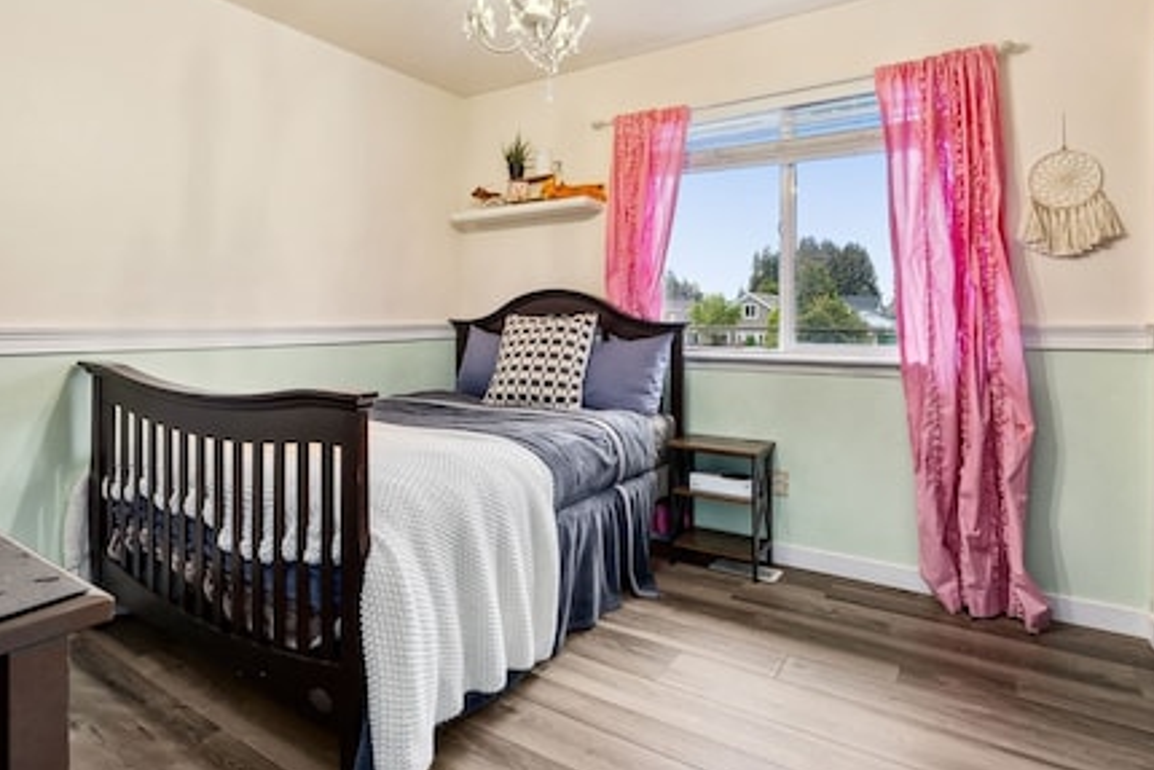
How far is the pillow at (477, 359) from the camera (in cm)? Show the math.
Edges: (486, 330), (469, 396)
True span ≈ 34.9 cm
Apparent span = √((486 − 469)² + (396 − 330)²) = 68 px
Focal length ≈ 690 px
Distance = focal length × true span ÷ apparent span = 690 × 34.9 ÷ 68 = 354.1 cm
